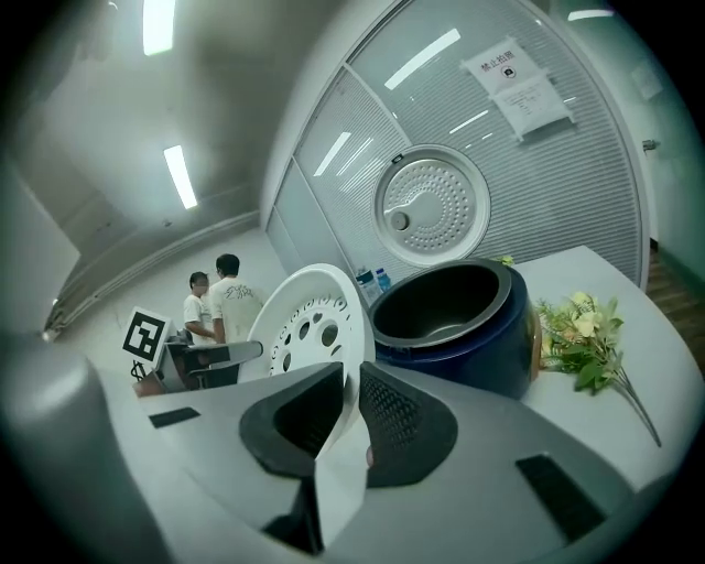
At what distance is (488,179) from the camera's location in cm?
57.0

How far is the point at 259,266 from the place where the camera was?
3.341m

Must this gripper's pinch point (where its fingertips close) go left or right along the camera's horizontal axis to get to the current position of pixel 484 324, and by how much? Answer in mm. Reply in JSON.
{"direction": "right", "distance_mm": 143}

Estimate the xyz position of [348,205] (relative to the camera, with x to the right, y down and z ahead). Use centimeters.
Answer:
(-2.4, -66.6, 140.8)

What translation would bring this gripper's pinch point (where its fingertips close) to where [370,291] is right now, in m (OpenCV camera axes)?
(0.085, -0.008, 0.560)

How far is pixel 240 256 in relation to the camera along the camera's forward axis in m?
3.186

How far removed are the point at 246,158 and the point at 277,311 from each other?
317.8 cm

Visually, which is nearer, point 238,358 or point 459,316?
point 238,358

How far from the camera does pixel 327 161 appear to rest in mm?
1316

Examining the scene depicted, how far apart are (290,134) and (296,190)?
651 millimetres

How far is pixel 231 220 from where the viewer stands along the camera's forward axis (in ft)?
9.221

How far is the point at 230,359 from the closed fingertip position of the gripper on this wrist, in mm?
164

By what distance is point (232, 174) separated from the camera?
7.178 ft

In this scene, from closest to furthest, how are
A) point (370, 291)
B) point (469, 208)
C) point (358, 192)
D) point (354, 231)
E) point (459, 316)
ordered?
1. point (469, 208)
2. point (459, 316)
3. point (370, 291)
4. point (358, 192)
5. point (354, 231)

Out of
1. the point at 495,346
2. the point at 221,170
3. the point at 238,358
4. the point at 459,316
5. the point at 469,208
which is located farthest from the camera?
the point at 221,170

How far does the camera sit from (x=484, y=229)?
0.261 metres

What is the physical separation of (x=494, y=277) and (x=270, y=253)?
12.647 ft

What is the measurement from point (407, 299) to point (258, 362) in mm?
311

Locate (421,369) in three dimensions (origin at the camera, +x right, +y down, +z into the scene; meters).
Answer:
(0.073, 0.093, 0.154)

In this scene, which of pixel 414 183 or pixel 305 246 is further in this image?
pixel 305 246

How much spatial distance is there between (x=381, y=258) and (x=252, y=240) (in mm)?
3154

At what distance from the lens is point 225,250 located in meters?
3.035

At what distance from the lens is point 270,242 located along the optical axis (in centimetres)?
346.0

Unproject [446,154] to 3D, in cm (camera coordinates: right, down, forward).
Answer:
(18.5, -24.4, 25.1)

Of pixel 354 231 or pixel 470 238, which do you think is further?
pixel 354 231

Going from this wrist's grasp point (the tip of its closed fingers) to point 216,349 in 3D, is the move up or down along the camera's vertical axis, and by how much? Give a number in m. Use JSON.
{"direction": "down", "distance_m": 0.030}

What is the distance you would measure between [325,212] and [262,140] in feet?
5.242
